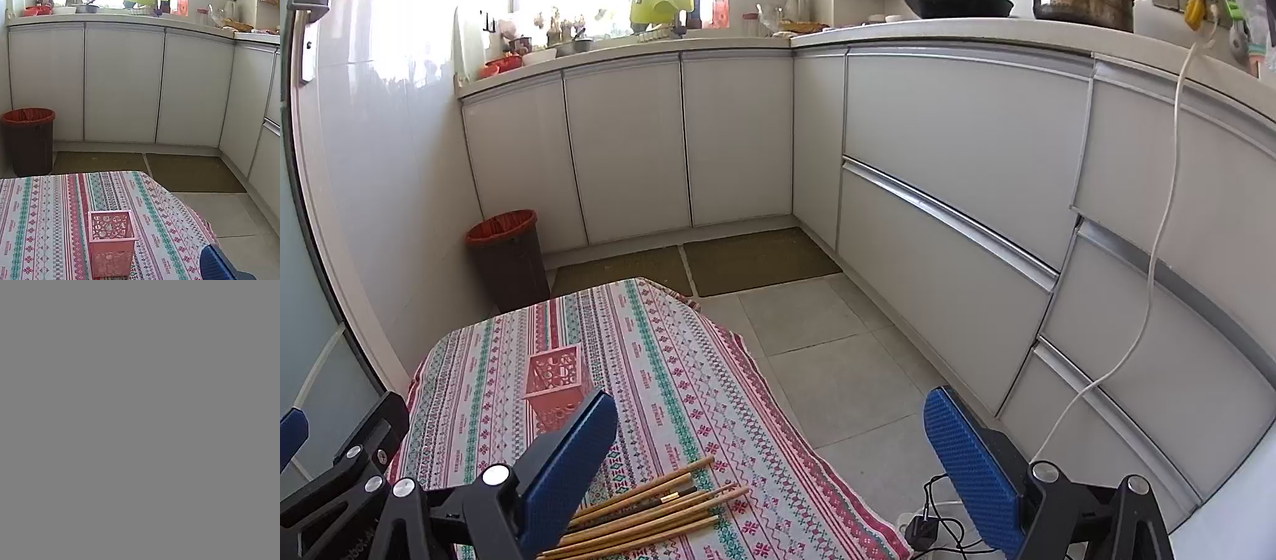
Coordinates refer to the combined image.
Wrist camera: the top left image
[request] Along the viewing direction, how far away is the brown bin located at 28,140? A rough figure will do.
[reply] 108 centimetres.
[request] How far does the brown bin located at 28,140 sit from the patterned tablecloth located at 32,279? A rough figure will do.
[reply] 81 centimetres.
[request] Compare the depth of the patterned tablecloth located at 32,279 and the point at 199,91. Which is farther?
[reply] The point at 199,91.
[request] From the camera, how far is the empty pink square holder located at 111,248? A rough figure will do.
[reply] 38 centimetres.
